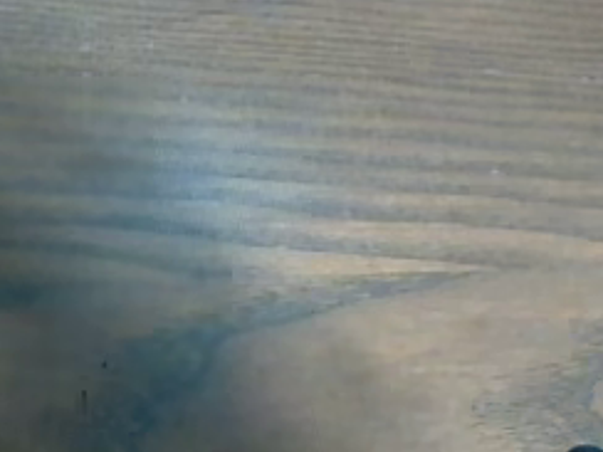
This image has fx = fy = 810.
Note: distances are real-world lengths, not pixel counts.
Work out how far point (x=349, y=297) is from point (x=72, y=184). Somewhere around 7.4 cm.
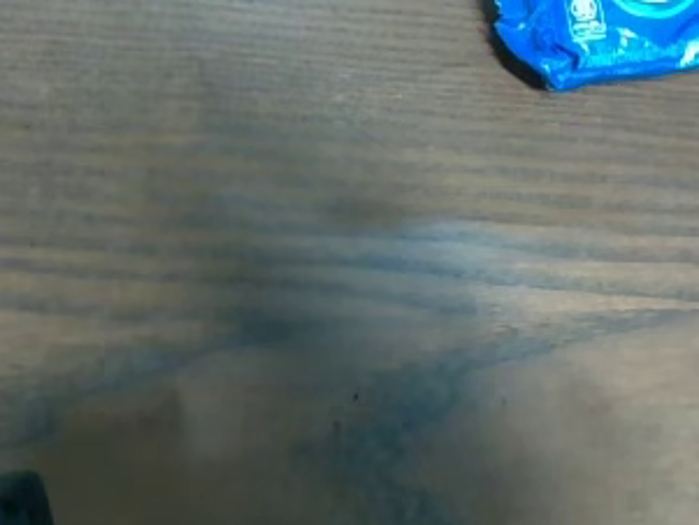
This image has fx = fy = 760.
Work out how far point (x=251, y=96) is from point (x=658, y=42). Somewhere around 11.7 cm.
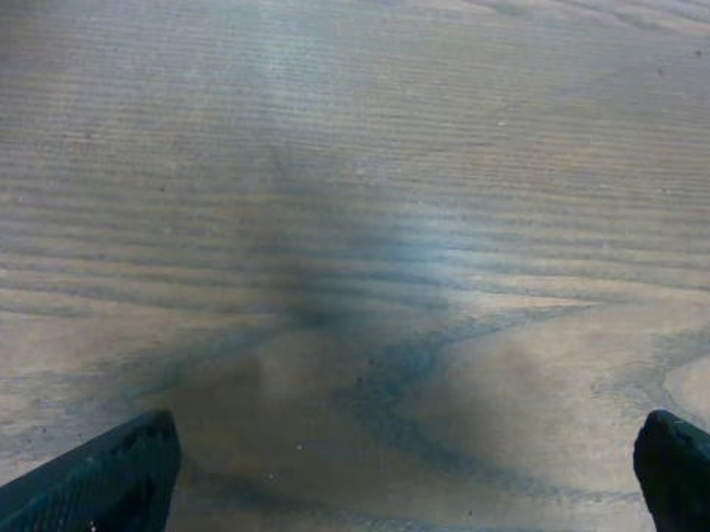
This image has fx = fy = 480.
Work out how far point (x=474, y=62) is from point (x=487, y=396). Somewhere around 17.6 cm.
